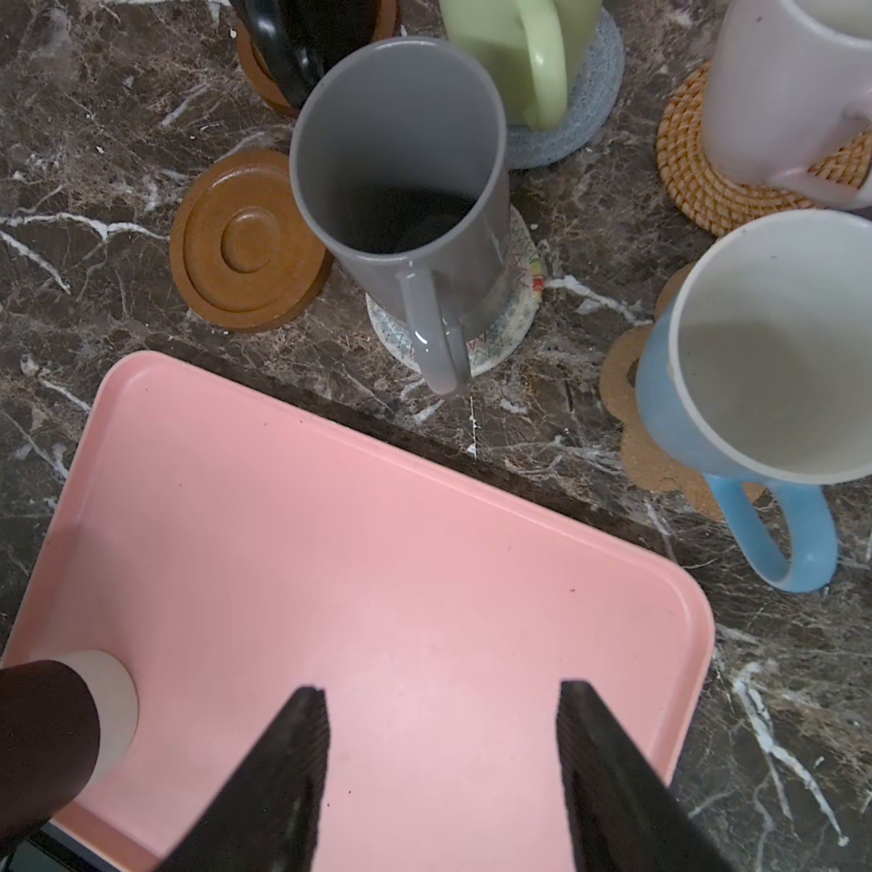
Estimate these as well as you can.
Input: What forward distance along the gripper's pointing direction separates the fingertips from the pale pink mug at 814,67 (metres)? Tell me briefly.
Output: 0.150 m or so.
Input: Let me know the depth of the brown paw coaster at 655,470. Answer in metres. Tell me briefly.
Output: Estimated at 0.258 m.
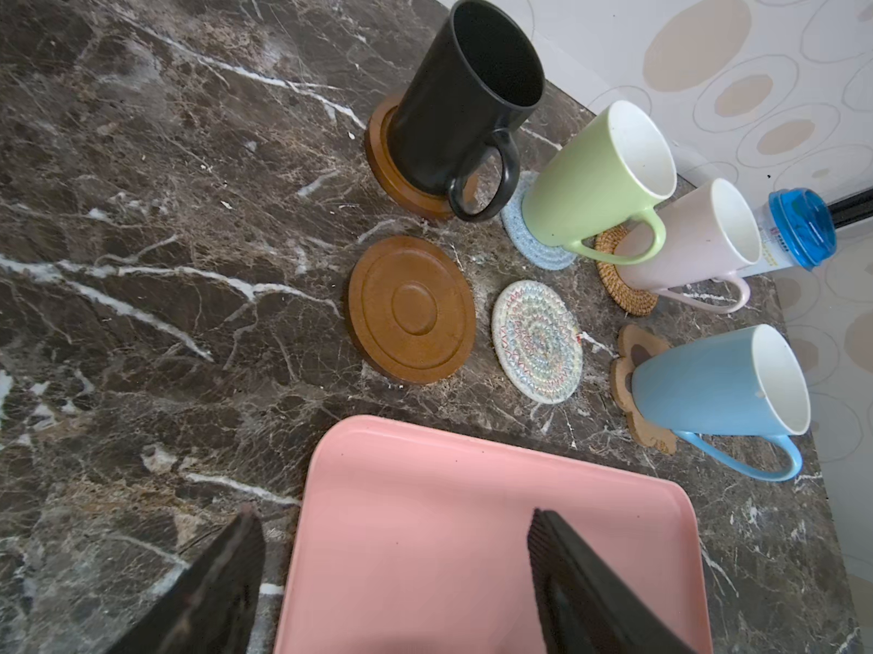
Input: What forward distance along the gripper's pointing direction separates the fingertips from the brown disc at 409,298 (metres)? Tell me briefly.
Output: 0.197 m or so.
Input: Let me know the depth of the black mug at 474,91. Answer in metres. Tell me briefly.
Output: Estimated at 0.231 m.
